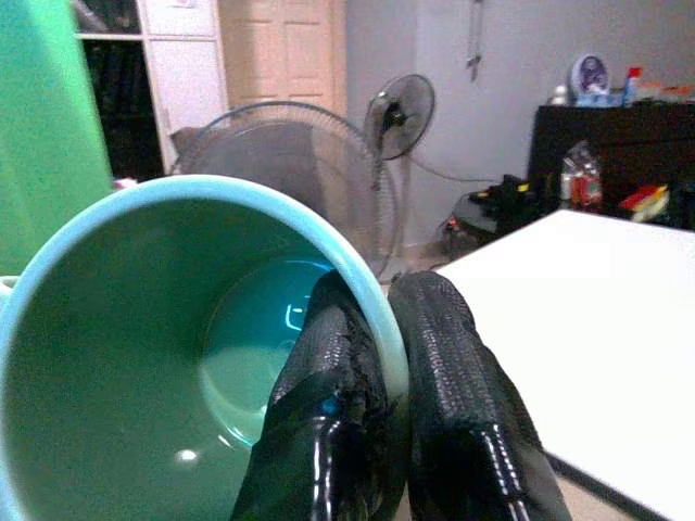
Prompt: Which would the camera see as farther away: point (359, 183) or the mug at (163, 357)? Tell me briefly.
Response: Point (359, 183), it's more distant.

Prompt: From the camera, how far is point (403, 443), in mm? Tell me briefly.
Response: It's 68 mm away.

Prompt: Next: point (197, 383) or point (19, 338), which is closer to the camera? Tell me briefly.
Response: That would be point (19, 338).

